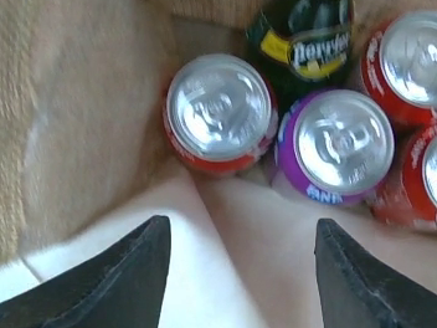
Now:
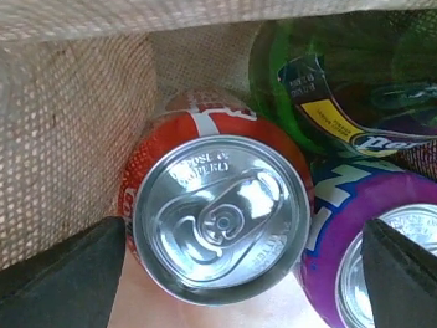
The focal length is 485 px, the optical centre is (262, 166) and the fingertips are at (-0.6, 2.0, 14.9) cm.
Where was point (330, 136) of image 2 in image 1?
[279, 63]
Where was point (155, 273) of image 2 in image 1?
[183, 141]
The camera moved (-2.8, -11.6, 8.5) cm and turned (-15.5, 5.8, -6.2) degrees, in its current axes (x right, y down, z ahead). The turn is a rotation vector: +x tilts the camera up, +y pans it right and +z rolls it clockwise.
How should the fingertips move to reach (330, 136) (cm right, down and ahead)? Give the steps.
Match in image 1: (279, 63)
Lens distortion: small
With the camera's turn undone = (279, 63) rotated by (15.5, -5.8, 6.2) degrees = (249, -86)
Disparity in y = -86 − 136 = -222 px
Pixels from centre = -86 − 166 = -252 px
Depth = (focal length × move down − pixels from centre × move ahead) / disparity = (485 × (-11.6) − (-252) × 8.5) / (-222) = (-5626 − (-2142)) / (-222) = -3484 / (-222) = 15.7 cm
Right of the camera = (x − centre x) × depth / focal length = (330 − 262) × 15.7 / 485 = 2.2 cm
Down from the camera = (y − centre y) × depth / focal length = (136 − 166) × 15.7 / 485 = -1.0 cm
From the fingertips = (right, down, depth) − fingertips = (2.2, -1.0, 15.7) − (-0.6, 2.0, 14.9) = (2.8, -3.0, 0.8) cm
Between the fingers? no
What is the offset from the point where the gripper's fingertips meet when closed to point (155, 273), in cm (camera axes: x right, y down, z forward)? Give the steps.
Match in image 1: (183, 141)
Lens distortion: small
With the camera's turn undone = (183, 141) rotated by (15.5, -5.8, 6.2) degrees = (136, -10)
Disparity in y = -10 − 273 = -283 px
Pixels from centre = -10 − 166 = -176 px
Depth = (focal length × move down − pixels from centre × move ahead) / disparity = (485 × (-11.6) − (-176) × 8.5) / (-283) = (-5626 − (-1496)) / (-283) = -4130 / (-283) = 14.6 cm
Right of the camera = (x − centre x) × depth / focal length = (155 − 262) × 14.6 / 485 = -3.2 cm
Down from the camera = (y − centre y) × depth / focal length = (273 − 166) × 14.6 / 485 = 3.2 cm
From the fingertips = (right, down, depth) − fingertips = (-3.2, 3.2, 14.6) − (-0.6, 2.0, 14.9) = (-2.6, 1.2, -0.3) cm
Between the fingers? maybe
